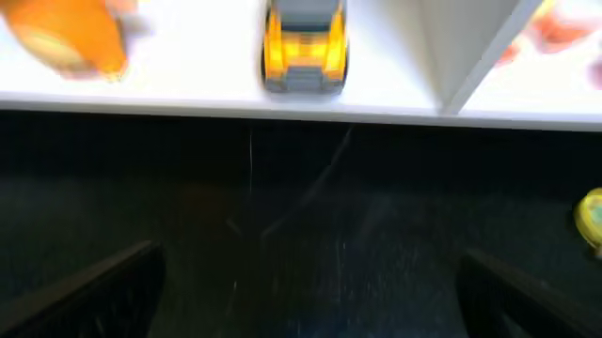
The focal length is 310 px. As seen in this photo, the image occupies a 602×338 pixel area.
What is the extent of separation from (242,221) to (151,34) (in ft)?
0.621

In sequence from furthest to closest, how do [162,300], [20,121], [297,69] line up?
[20,121], [162,300], [297,69]

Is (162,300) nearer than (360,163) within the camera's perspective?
Yes

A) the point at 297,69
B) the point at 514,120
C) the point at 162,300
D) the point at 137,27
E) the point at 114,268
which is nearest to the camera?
the point at 114,268

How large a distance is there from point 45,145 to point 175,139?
14.0 centimetres

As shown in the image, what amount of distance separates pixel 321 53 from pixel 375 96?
6.4 centimetres

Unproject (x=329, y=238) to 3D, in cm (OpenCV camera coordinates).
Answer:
(3.3, 6.3, 28.1)

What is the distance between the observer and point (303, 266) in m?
0.269

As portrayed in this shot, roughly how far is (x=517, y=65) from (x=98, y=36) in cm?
33.2

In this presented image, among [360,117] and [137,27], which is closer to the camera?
[360,117]

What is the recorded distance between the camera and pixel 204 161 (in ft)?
1.040

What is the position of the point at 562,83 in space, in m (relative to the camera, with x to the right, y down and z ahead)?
(0.218, -0.070, 0.245)

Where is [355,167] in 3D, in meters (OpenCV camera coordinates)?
(0.063, -0.002, 0.314)

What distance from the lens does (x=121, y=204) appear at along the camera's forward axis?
296 millimetres

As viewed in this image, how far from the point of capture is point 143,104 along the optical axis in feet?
0.785

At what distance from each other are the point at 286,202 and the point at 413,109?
141 millimetres

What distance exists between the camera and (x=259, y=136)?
332 millimetres

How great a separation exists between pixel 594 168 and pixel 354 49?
0.282 meters

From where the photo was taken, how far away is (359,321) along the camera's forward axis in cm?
24.8

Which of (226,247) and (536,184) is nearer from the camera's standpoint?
(226,247)

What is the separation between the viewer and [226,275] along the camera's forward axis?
0.869 ft

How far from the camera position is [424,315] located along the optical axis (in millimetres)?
250

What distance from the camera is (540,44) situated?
0.264 meters
